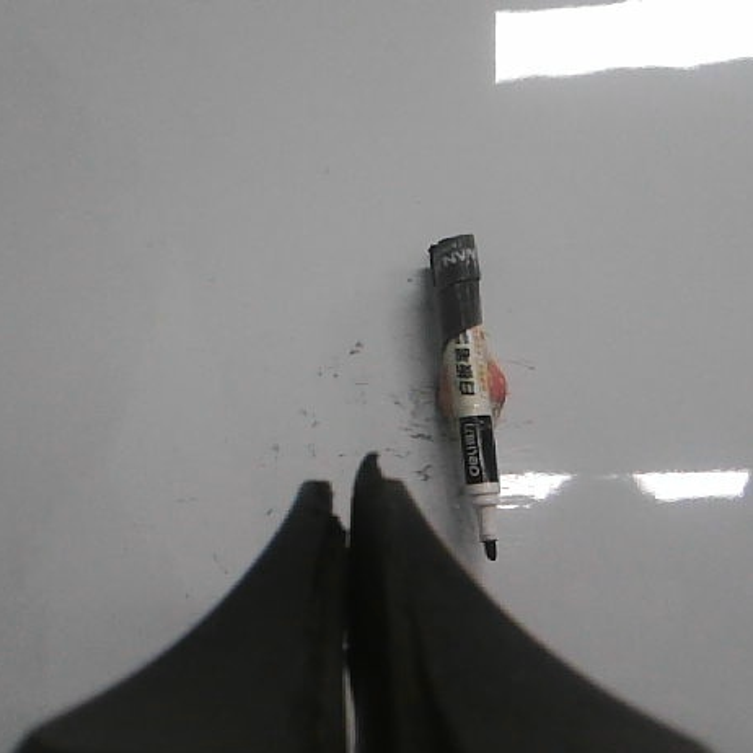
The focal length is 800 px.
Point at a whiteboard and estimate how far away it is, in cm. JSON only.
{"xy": [80, 245], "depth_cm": 38.6}
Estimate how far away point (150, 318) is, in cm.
37.5
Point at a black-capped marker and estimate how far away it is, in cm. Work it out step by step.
Location: (468, 383)
Edge pixels: (447, 238), (489, 558)
Apparent size = sqrt((489 - 447)^2 + (558 - 238)^2) = 323 px
Physical size ≈ 13.6 cm
Depth = focal length * physical size / apparent size = 800 * 13.6 / 323 = 33.7 cm
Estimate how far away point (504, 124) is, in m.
0.388
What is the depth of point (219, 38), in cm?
41.0
